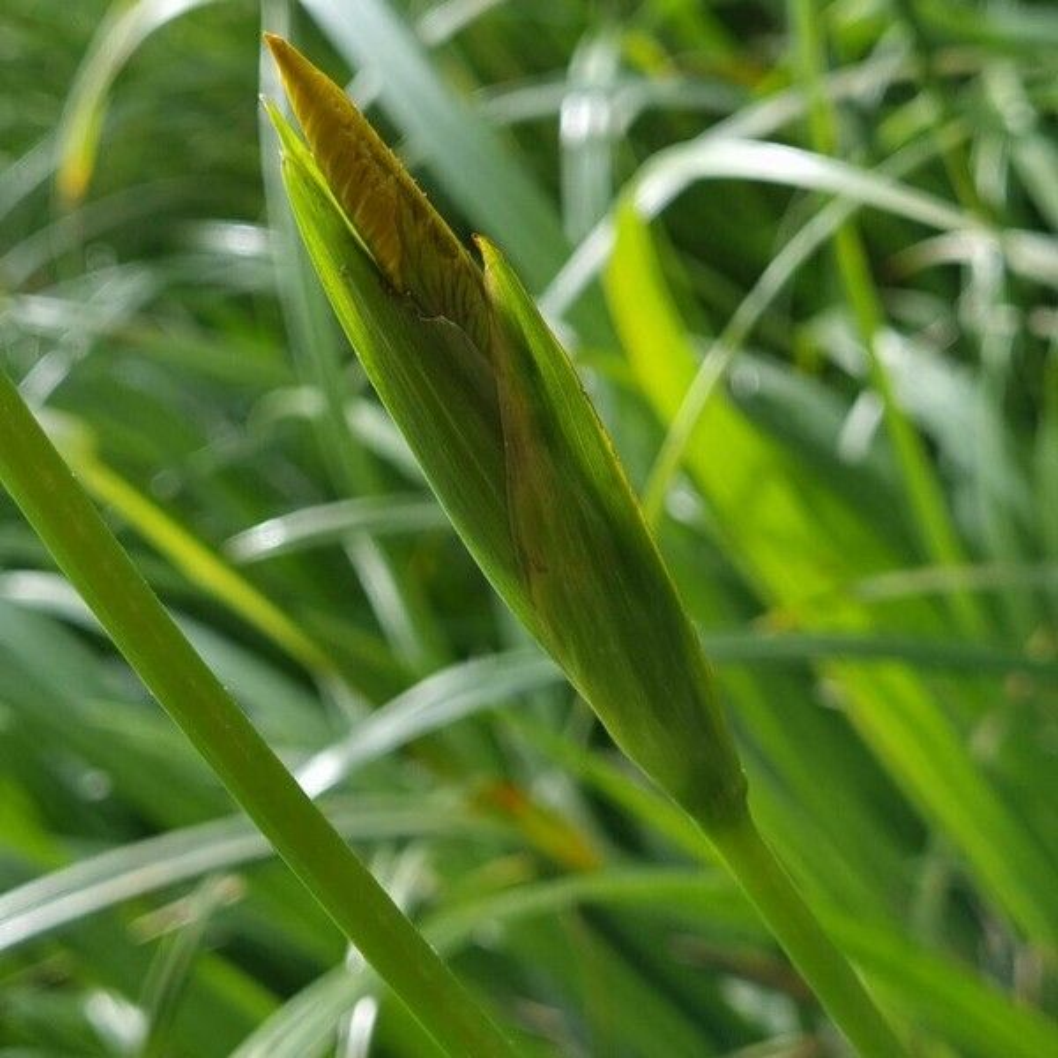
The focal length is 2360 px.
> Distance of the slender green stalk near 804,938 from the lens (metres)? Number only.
0.241
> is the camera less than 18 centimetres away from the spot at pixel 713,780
No
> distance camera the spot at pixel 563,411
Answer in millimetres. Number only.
235
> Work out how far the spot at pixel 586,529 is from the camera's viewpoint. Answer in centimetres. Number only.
24.0
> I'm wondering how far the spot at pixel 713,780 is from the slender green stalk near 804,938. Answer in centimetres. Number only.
1.9
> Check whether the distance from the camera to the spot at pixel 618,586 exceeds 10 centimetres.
Yes
